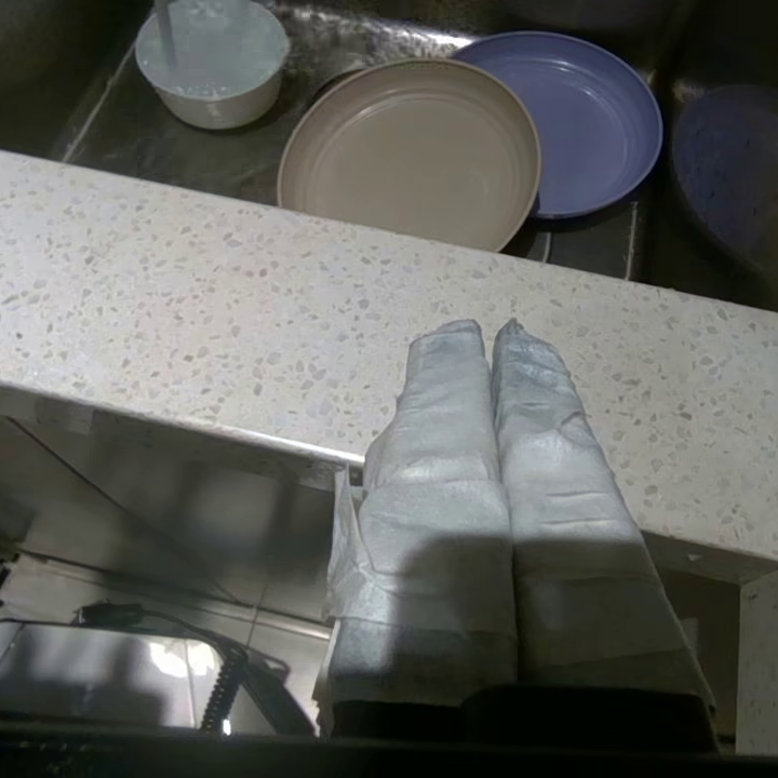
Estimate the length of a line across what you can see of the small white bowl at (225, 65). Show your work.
True size ≈ 11.2 cm
Opposite edges: (137, 65), (283, 65)
Size in the image = 283 - 137 = 146 px
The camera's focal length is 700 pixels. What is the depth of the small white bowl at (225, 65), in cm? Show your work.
Distance from the camera = focal length × true size / size in the image = 700 × 11.2 / 146 = 53.7 cm
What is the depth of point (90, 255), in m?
0.262
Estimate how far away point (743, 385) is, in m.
0.251
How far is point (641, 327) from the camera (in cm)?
25.7
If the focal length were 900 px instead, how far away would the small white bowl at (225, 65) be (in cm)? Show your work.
Distance from the camera = focal length × true size / size in the image = 900 × 11.2 / 146 = 69.0 cm
